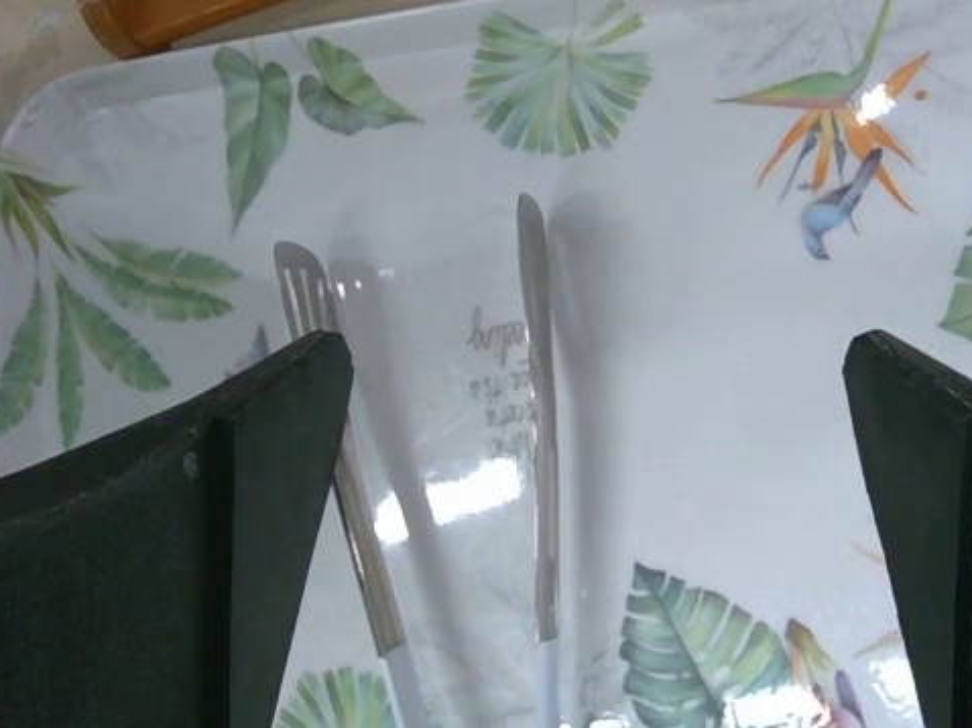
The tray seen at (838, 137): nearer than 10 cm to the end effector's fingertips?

no

